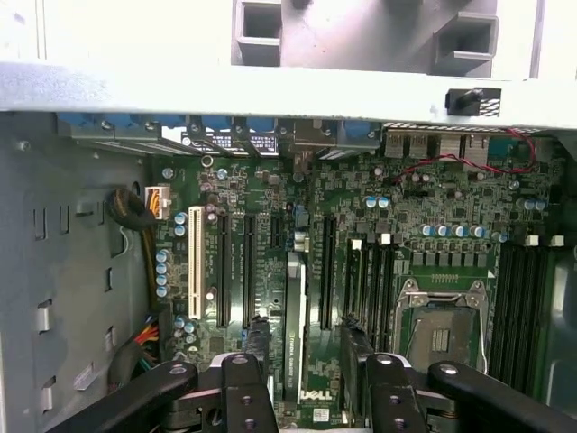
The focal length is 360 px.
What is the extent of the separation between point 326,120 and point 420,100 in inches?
1.92

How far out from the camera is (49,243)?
0.163m

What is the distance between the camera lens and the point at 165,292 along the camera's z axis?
10.78 inches

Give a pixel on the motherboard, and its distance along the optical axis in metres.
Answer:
(343, 234), 0.279 metres

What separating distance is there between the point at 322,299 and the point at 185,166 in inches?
5.87

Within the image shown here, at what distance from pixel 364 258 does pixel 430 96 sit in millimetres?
171

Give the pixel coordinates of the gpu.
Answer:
(295, 335)

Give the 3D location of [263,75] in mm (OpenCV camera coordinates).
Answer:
(-8, -49, 121)

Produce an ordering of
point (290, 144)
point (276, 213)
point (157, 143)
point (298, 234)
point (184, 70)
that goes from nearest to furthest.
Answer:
point (184, 70) < point (290, 144) < point (157, 143) < point (298, 234) < point (276, 213)

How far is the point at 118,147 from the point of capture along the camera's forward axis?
203 mm

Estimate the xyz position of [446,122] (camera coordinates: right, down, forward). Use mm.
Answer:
(56, -35, 125)

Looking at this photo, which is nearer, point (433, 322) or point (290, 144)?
point (290, 144)

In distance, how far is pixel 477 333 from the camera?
0.948ft

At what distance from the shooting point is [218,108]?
0.123m

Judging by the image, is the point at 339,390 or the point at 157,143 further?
the point at 339,390

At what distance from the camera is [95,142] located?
0.180m

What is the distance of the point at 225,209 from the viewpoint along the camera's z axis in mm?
276

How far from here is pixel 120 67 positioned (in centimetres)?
11.9

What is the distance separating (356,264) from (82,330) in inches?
7.26
